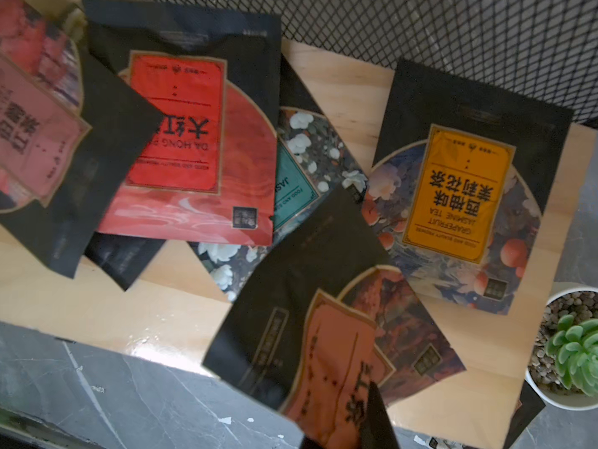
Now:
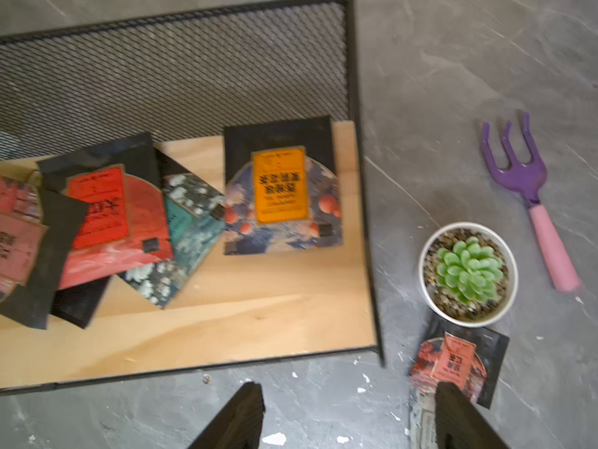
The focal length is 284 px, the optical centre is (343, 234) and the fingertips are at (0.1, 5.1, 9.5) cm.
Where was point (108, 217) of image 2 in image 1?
[188, 149]
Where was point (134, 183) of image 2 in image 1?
[239, 104]
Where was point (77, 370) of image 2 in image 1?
[105, 338]
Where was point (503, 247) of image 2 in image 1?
out of view
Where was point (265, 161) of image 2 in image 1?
[449, 149]
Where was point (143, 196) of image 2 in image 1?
[248, 132]
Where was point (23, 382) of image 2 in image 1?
[32, 325]
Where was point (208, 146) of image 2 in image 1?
[361, 80]
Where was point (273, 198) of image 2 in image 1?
[441, 215]
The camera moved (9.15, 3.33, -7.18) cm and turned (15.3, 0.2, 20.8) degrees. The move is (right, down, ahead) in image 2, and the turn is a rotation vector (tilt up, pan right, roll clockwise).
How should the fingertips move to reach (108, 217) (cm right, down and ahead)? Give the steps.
Same point in image 1: (188, 149)
Lens distortion: small
With the camera's turn undone = (188, 149) rotated by (-15.3, -0.2, -20.8) degrees = (183, 285)
Disparity in x = 183 - 108 = 75 px
Pixels from centre = 183 - 343 = -160 px
Depth = (focal length * move right - pixels from centre * move ahead) / disparity = (284 * 9.15 - (-160) * (-7.18)) / 75 = (2598.6 - 1148.8) / 75 = 1449.8 / 75 = 19.3 cm
Right of the camera = (x - centre x) * depth / focal length = (108 - 343) * 19.3 / 284 = -16.0 cm
Down from the camera = (y - centre y) * depth / focal length = (217 - 234) * 19.3 / 284 = -1.2 cm
From the fingertips = (right, down, depth) - fingertips = (-16.0, -1.2, 19.3) - (0.1, 5.1, 9.5) = (-16.1, -6.3, 9.8) cm
Between the fingers? no
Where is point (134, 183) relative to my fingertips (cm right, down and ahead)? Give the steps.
Same point in image 1: (239, 104)
Lens distortion: small
With the camera's turn undone = (239, 104) rotated by (-15.3, -0.2, -20.8) degrees = (220, 227)
Disparity in x = 220 - 134 = 86 px
Pixels from centre = 220 - 343 = -123 px
Depth = (focal length * move right - pixels from centre * move ahead) / disparity = (284 * 9.15 - (-123) * (-7.18)) / 86 = (2598.6 - 883.14) / 86 = 1715.46 / 86 = 19.9 cm
Right of the camera ~ -14.7 cm
Down from the camera ~ -3.4 cm
From the fingertips = (right, down, depth) - fingertips = (-14.7, -3.4, 19.9) - (0.1, 5.1, 9.5) = (-14.8, -8.5, 10.4) cm
Between the fingers? no
